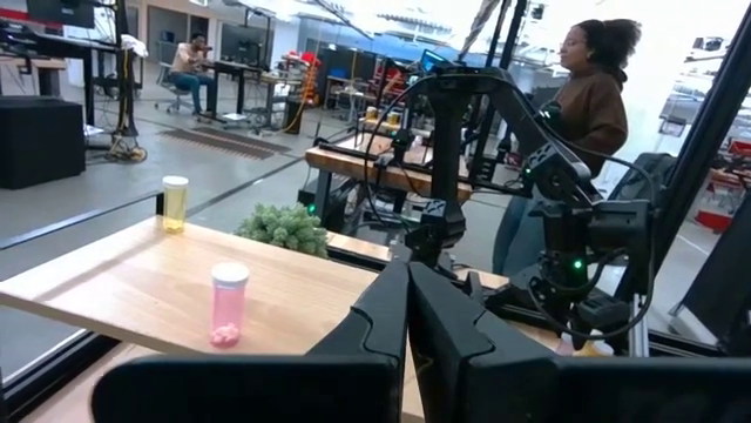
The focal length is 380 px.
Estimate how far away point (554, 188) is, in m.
0.551
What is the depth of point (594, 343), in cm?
57.3
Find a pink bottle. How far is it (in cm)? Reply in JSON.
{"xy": [230, 274], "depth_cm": 27.7}
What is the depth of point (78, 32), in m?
3.342
